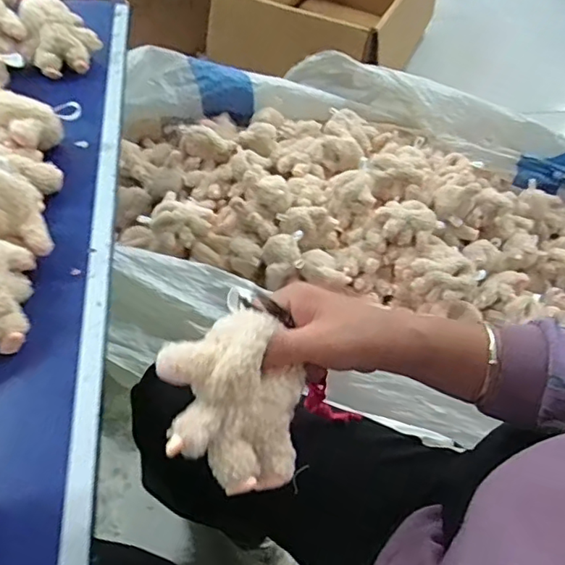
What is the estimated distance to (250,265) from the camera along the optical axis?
110.2 centimetres

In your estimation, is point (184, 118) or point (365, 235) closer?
point (365, 235)

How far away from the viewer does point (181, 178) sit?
47.92 inches

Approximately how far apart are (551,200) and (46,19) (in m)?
1.100

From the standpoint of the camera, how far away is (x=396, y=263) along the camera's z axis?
111.6cm

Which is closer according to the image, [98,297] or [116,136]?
[98,297]

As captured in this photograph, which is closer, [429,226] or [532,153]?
[429,226]

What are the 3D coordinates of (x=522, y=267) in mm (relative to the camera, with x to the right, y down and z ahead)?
(486, -30, 1165)

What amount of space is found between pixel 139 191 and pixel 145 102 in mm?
223

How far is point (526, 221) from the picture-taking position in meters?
1.266

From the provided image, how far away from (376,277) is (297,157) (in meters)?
0.318

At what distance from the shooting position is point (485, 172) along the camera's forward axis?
1.354 m

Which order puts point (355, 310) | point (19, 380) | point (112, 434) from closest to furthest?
point (355, 310) → point (19, 380) → point (112, 434)

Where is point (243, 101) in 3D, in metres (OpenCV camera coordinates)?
(-0.094, -0.433, 1.374)

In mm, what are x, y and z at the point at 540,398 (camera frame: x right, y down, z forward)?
(200, 89, 446)

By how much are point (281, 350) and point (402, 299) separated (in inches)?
29.69

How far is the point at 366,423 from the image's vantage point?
58.5cm

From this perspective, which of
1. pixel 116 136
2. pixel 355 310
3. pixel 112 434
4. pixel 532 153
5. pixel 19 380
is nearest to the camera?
pixel 355 310

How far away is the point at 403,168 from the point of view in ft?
3.858

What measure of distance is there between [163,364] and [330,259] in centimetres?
74.3

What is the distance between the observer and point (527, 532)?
0.957 ft

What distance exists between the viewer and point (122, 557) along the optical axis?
20.47 inches

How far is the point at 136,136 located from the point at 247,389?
1.230m
